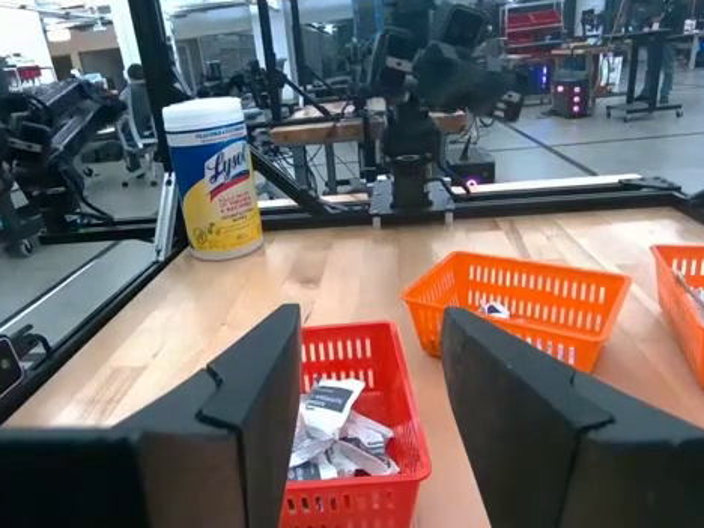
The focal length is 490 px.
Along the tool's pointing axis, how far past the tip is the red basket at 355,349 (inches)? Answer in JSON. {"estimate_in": 9.1}
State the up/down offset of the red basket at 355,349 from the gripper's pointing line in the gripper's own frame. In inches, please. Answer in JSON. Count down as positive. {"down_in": 5.6}
